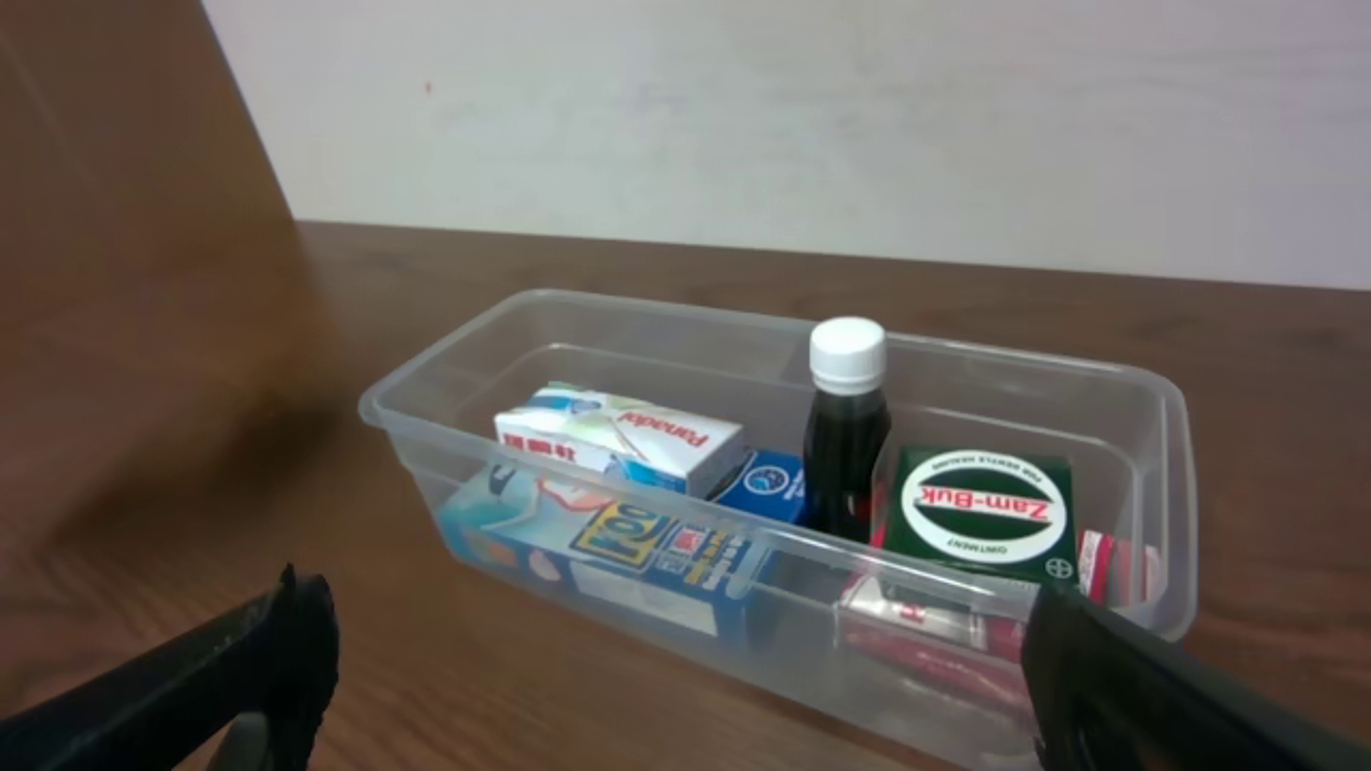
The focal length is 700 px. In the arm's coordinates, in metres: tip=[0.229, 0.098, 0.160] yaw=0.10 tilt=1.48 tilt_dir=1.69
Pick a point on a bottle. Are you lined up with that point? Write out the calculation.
Bottle: at (849, 414)
Where the gripper would land if lowered vertically: below the image
Error right in the image ≈ 0.052 m
Error up in the image ≈ 0.172 m
Image right, in the arm's axes = (cos(yaw), sin(yaw)) = (cos(0.10), sin(0.10)) = (0.995, 0.100)
Image up, in the arm's axes = (-sin(yaw), cos(yaw)) = (-0.100, 0.995)
Move = error right × image right + error up × image up = 0.052 × (0.995, 0.100) + 0.172 × (-0.100, 0.995) = (0.035, 0.176) m
Target = tip + move = (0.229, 0.098) + (0.035, 0.176) = (0.264, 0.274) m
Length of the move = √(0.035² + 0.176²) = 0.179 m
Lined up (within 0.02 m)? 0.179 ≥ 0.02, so no
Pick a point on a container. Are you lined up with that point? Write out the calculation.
Container: at (701, 360)
Where the gripper would land if lowered vertically: below the image
Error right in the image ≈ -0.008 m
Error up in the image ≈ 0.251 m
Image right, in the arm's axes = (cos(yaw), sin(yaw)) = (cos(0.10), sin(0.10)) = (0.995, 0.100)
Image up, in the arm's axes = (-sin(yaw), cos(yaw)) = (-0.100, 0.995)
Move = error right × image right + error up × image up = -0.008 × (0.995, 0.100) + 0.251 × (-0.100, 0.995) = (-0.033, 0.249) m
Target = tip + move = (0.229, 0.098) + (-0.033, 0.249) = (0.196, 0.347) m
Length of the move = √((-0.033)² + 0.249²) = 0.251 m
Lined up (within 0.02 m)? 0.251 ≥ 0.02, so no
